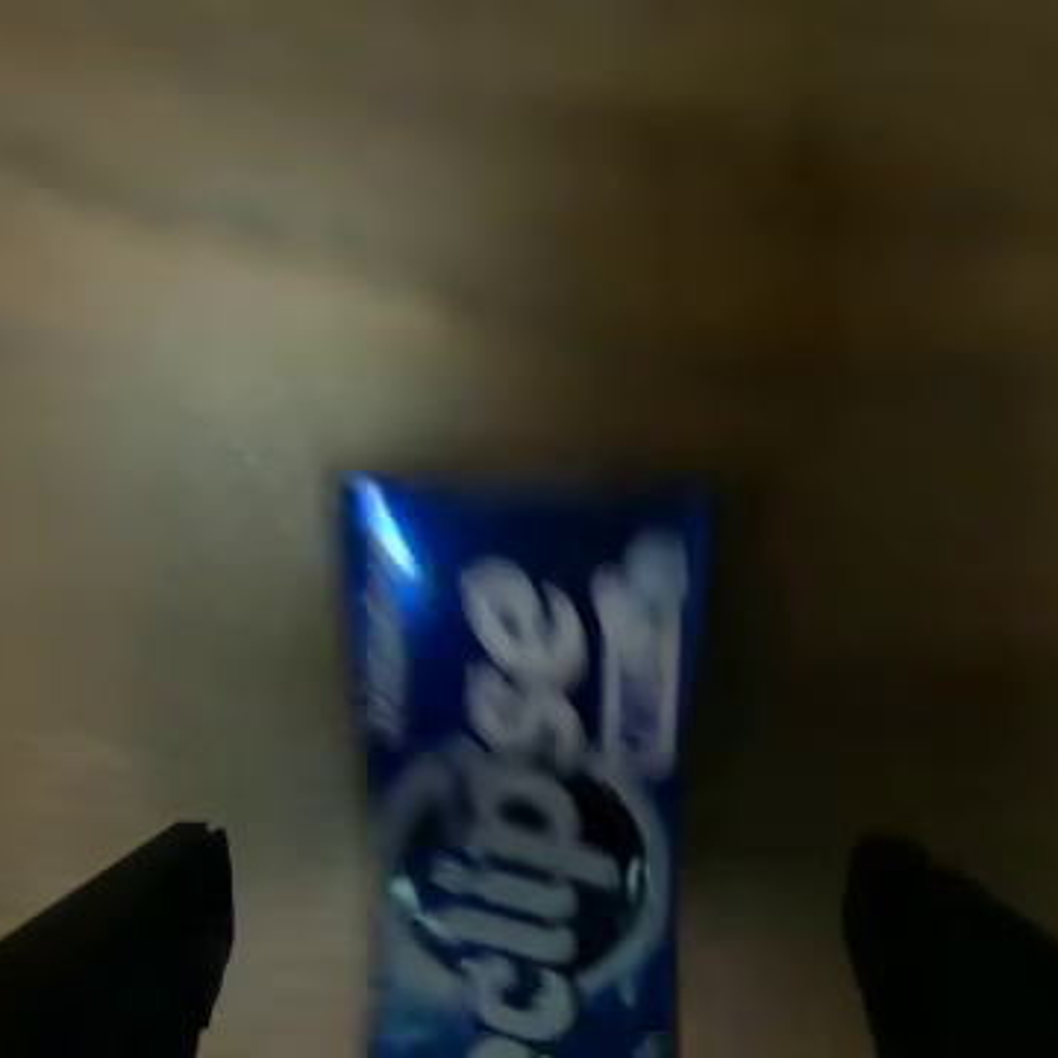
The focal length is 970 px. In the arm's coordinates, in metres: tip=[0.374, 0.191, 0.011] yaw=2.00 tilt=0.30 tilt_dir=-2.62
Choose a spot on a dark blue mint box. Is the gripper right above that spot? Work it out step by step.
Dark blue mint box: at (527, 589)
Going straight down, the gripper lands at: (552, 833)
Error right in the image ≈ -0.003 m
Error up in the image ≈ 0.027 m
Image right, in the arm's axes = (cos(yaw), sin(yaw)) = (cos(2.00), sin(2.00)) = (-0.416, 0.909)
Image up, in the arm's axes = (-sin(yaw), cos(yaw)) = (-0.909, -0.416)
Move = error right * image right + error up * image up = -0.003 * (-0.416, 0.909) + 0.027 * (-0.909, -0.416) = (-0.023, -0.014) m
Goal = tip + move = (0.374, 0.191) + (-0.023, -0.014) = (0.351, 0.177) m
Length of the move = sqrt((-0.023)^2 + (-0.014)^2) = 0.027 m
Lined up (within 0.02 m)? 0.027 >= 0.02, so no
